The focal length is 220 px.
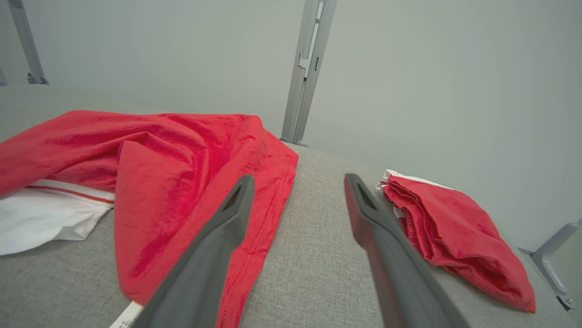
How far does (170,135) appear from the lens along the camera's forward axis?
28.5cm

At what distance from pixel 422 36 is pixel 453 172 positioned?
0.429 meters

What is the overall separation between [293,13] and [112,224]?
61.7 cm

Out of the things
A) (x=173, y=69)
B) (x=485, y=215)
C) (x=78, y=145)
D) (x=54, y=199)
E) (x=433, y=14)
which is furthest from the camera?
(x=173, y=69)

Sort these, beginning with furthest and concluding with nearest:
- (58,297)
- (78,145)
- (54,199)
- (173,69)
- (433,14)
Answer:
(173,69), (433,14), (78,145), (54,199), (58,297)

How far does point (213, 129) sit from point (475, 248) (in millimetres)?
358

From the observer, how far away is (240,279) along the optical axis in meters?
0.189

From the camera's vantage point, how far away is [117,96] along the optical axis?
0.805 m

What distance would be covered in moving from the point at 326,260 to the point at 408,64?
0.593 meters

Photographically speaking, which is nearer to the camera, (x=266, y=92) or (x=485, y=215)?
(x=485, y=215)

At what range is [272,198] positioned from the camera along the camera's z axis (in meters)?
0.265

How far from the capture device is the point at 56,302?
6.14 inches

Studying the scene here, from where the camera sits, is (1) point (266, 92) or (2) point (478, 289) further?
(1) point (266, 92)

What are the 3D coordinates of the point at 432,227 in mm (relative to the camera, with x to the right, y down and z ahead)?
(151, 68, 235)

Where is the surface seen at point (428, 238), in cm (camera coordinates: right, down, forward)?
(14.5, 7.9, 23.2)

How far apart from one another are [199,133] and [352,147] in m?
0.531

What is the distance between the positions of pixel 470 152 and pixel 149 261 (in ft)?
2.752

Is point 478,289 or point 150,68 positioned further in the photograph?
point 150,68

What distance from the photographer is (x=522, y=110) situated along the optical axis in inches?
23.36

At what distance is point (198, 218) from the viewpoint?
206mm

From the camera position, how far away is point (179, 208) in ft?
0.726

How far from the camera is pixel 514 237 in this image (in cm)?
77.9

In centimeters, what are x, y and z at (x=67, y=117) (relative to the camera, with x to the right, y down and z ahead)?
(-25.6, -5.2, 24.7)
